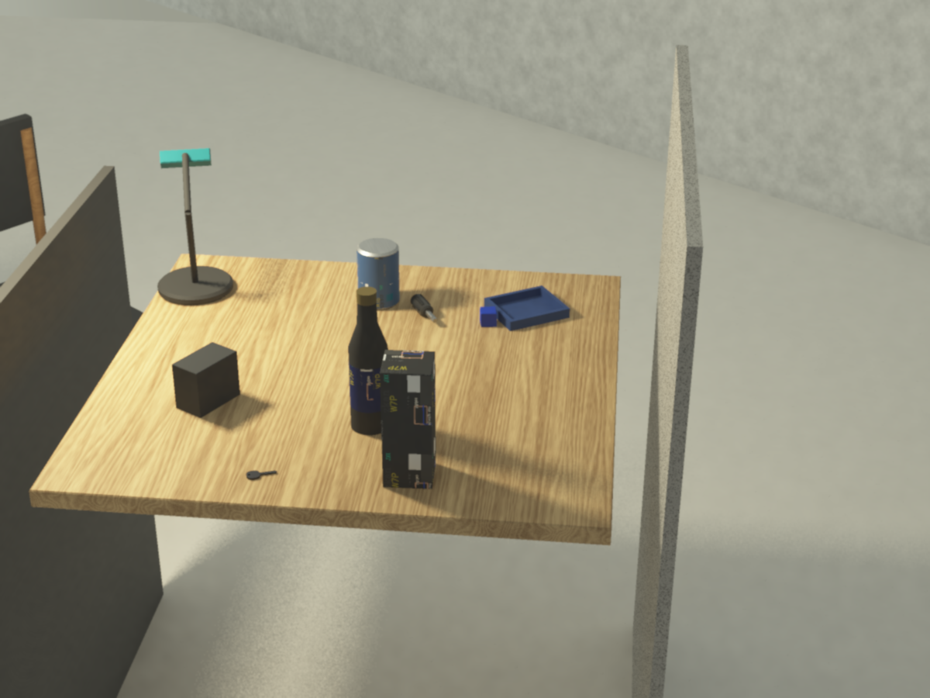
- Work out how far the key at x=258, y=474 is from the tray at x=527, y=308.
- About 0.67 m.
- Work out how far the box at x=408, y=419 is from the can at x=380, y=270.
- About 0.56 m.
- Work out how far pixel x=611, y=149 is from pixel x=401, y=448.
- About 3.67 m.
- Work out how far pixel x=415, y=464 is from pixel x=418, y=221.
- About 2.96 m.
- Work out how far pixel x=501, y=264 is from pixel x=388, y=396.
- About 2.68 m.
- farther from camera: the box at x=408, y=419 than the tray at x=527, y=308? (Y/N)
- N
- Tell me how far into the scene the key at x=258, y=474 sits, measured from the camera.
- The key at x=258, y=474 sits about 2.19 m away.
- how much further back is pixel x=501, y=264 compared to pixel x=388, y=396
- 2.65 m behind.
